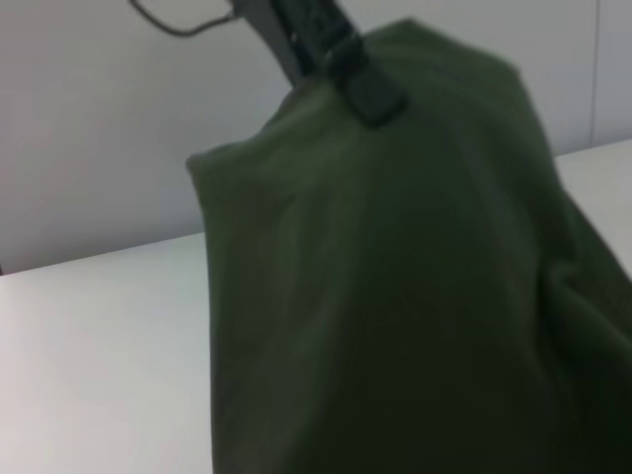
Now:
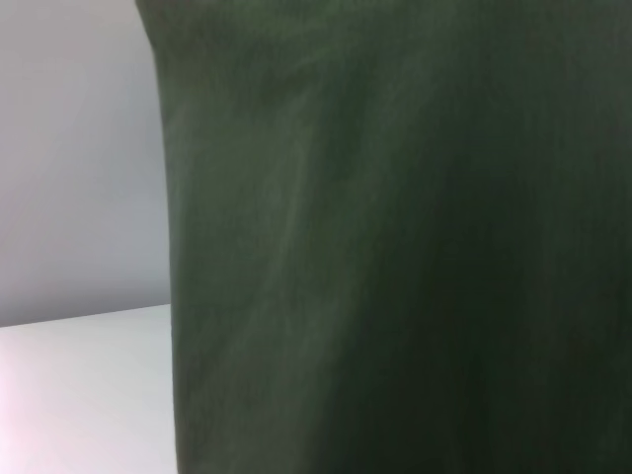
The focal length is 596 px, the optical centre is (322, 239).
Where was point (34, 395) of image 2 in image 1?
[59, 318]
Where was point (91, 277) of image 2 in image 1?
[98, 222]
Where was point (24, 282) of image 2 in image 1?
[38, 231]
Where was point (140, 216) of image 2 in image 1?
[135, 161]
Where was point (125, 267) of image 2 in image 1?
[128, 209]
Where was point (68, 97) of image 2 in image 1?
[55, 54]
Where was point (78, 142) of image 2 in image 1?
[69, 96]
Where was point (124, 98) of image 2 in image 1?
[106, 50]
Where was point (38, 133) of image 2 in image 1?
[32, 91]
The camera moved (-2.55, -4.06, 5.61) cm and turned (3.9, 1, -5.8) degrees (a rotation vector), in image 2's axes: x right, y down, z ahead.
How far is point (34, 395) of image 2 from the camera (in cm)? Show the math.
In image 1: (59, 318)
Lens distortion: small
Without the rotation = (59, 318) rotated by (-3.9, -1, 5.8) degrees = (35, 332)
Disparity in y = 332 − 395 = -63 px
Pixels from centre = 332 − 239 = 93 px
Depth = (focal length × move down − pixels from centre × move ahead) / disparity = (596 × (-4.06) − 93 × 5.61) / (-63) = (-2419.76 − 521.73) / (-63) = -2941.49 / (-63) = 46.7 cm
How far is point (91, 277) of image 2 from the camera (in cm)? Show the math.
In image 1: (98, 222)
Lens distortion: small
Without the rotation = (98, 222) rotated by (-3.9, -1, 5.8) degrees = (87, 239)
Disparity in y = 239 − 277 = -38 px
Pixels from centre = 239 − 239 = 0 px
Depth = (focal length × move down − pixels from centre × move ahead) / disparity = (596 × (-4.06) − 0 × 5.61) / (-38) = (-2419.76 − 0) / (-38) = -2419.76 / (-38) = 63.7 cm
